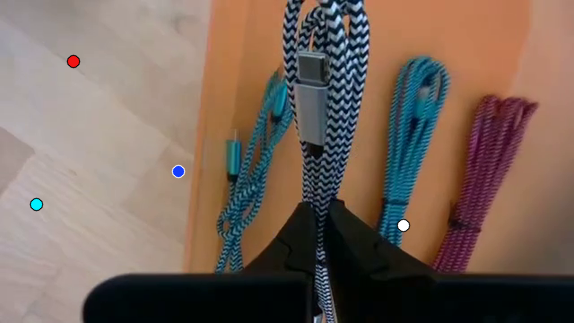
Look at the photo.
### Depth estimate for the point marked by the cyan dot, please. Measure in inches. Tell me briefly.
Roughly 6.1 inches.

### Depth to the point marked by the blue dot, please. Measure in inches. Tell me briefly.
Depth: 6.5 inches.

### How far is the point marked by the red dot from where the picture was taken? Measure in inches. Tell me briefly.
About 5.7 inches from the camera.

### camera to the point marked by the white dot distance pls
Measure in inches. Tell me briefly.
About 7.4 inches from the camera.

